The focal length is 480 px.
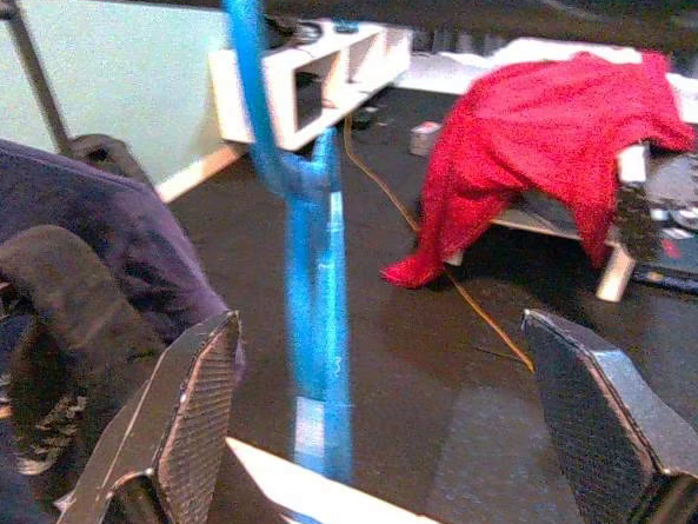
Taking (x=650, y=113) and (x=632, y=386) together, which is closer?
(x=632, y=386)

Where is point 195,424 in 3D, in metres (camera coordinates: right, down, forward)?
(-0.025, 0.027, 0.079)

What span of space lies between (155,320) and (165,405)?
10.42 inches

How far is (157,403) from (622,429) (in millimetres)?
72

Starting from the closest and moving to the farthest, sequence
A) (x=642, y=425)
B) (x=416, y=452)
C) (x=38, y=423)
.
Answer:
1. (x=642, y=425)
2. (x=38, y=423)
3. (x=416, y=452)

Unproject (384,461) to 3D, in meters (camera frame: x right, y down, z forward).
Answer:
(0.067, 0.381, 0.922)

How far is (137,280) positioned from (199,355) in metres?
0.242

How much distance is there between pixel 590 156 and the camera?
1016 mm

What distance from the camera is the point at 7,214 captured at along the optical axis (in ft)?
0.854

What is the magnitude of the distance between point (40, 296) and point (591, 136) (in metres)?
1.092

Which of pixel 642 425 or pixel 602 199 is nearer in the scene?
pixel 642 425

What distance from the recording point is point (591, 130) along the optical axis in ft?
3.451

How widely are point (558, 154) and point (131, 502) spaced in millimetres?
1127

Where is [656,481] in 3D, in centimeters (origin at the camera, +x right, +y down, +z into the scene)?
(4.2, 3.0, 6.7)

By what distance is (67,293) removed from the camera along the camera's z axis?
0.234 metres

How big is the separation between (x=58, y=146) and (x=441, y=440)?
2.720ft

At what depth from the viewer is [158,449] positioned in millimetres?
68

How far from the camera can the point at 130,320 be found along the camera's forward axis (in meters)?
0.257

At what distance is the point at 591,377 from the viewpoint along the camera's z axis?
8.3cm

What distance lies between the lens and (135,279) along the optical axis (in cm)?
30.1

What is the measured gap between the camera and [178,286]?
0.317 metres

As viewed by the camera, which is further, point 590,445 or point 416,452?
point 416,452

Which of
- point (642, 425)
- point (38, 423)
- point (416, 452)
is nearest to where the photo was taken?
point (642, 425)
